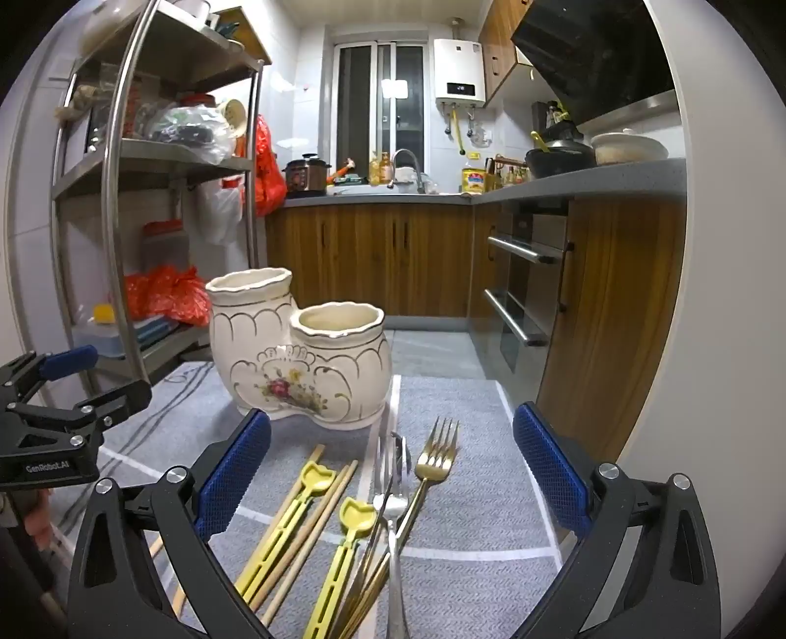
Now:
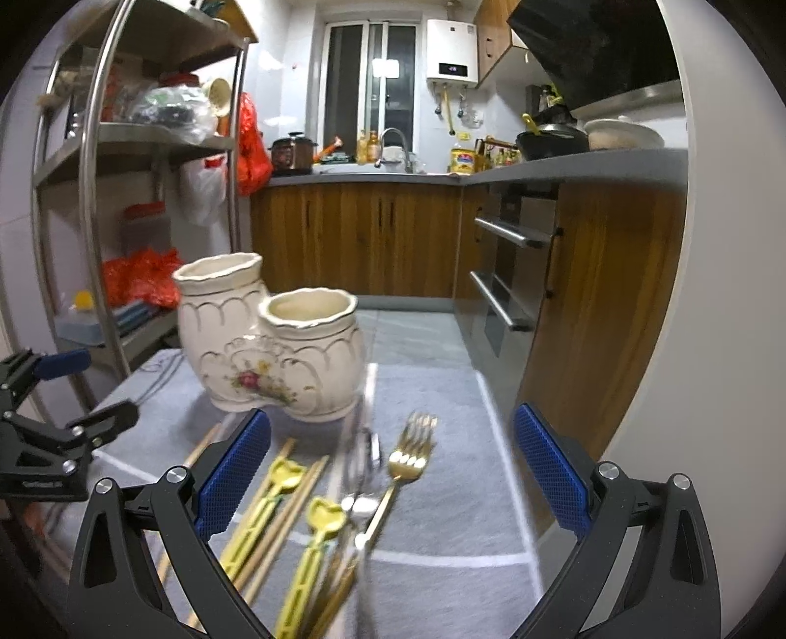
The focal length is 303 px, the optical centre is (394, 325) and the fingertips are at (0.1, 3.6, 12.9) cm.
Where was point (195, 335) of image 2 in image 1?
[228, 345]
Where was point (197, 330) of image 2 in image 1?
[230, 340]
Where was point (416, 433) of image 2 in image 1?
[442, 437]
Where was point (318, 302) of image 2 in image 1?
[346, 315]
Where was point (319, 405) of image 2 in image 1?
[349, 413]
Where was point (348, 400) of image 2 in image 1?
[375, 409]
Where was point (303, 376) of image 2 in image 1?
[334, 384]
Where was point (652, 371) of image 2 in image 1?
[660, 373]
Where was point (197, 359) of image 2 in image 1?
[228, 367]
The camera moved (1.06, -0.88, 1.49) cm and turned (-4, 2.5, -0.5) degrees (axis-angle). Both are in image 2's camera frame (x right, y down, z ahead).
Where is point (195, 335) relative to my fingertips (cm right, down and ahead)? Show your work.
In image 1: (228, 345)
Lens distortion: too large to triangulate
Estimated depth ≈ 20.6 cm
Right of the camera ≈ -16.0 cm
Down from the camera ≈ 0.9 cm
From the fingertips = (right, down, depth) - fingertips = (-16.0, 0.9, 20.6) - (0.1, 3.6, 12.9) = (-16.1, -2.7, 7.7) cm
Is that point where the fingertips would close? no
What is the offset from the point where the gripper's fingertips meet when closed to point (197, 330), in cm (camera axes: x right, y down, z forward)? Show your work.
In image 1: (230, 340)
Lens distortion: too large to triangulate
Estimated depth ≈ 20.5 cm
Right of the camera ≈ -15.7 cm
Down from the camera ≈ 0.4 cm
From the fingertips = (right, down, depth) - fingertips = (-15.7, 0.4, 20.5) - (0.1, 3.6, 12.9) = (-15.8, -3.2, 7.6) cm
Is that point where the fingertips would close? no
